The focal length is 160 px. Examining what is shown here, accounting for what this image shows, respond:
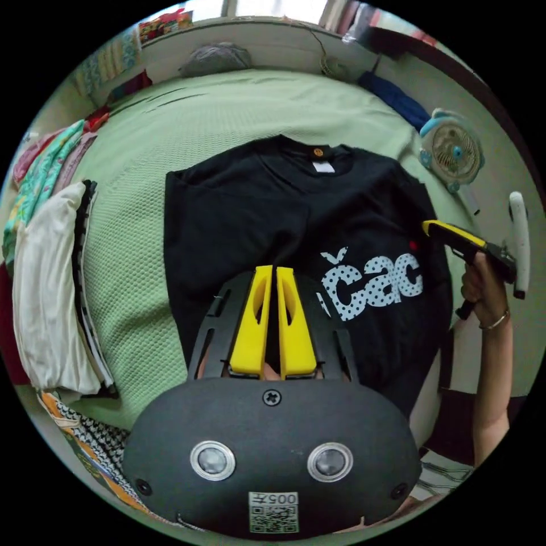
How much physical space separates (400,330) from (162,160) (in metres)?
0.46

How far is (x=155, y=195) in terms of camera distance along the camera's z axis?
16.6 cm

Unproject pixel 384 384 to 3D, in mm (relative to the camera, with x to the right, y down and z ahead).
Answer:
(164, 161, 172)

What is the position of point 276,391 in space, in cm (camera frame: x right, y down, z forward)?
(0.0, 4.1, 4.9)

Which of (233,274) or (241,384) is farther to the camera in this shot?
(233,274)

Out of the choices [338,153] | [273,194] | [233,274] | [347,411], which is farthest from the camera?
[338,153]

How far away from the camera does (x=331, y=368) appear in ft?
0.20

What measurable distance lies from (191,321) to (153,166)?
253mm

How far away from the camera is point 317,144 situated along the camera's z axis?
225mm

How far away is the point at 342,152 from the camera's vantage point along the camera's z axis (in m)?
0.22

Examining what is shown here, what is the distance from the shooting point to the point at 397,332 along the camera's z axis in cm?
18.4

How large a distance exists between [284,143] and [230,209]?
15.7cm

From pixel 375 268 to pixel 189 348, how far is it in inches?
9.74

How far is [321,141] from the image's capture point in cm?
22.7

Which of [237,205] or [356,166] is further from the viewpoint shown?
[356,166]

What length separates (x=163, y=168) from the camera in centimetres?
17.5

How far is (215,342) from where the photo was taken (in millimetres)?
70

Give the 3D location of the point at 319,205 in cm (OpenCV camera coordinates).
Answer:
(5.6, -9.2, 18.6)

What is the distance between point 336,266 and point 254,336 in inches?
5.85

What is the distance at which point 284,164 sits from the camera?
207 mm

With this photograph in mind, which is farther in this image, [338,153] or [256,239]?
[338,153]

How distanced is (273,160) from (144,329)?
11.37 inches

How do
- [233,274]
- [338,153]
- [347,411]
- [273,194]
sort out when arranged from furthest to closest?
[338,153], [273,194], [233,274], [347,411]
